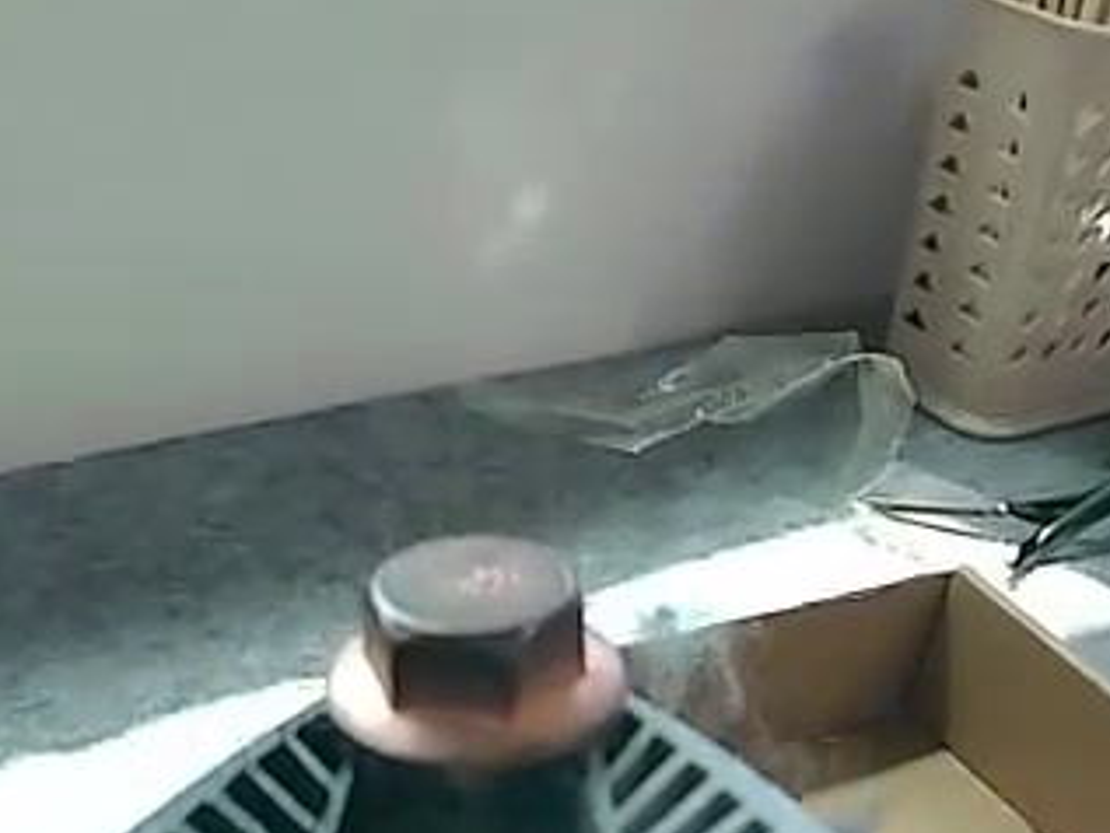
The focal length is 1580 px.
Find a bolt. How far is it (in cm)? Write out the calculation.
Location: (470, 617)
Edge pixels: (365, 624), (583, 624)
Apparent span = 583 - 365 = 218 px
Actual span ≈ 1.6 cm
Depth = focal length × actual span / apparent span = 1580 × 1.6 / 218 = 11.6 cm
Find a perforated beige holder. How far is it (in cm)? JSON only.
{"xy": [1101, 162], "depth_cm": 57.1}
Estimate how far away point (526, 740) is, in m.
0.110
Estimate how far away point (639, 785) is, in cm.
10.7
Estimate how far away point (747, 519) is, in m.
0.541
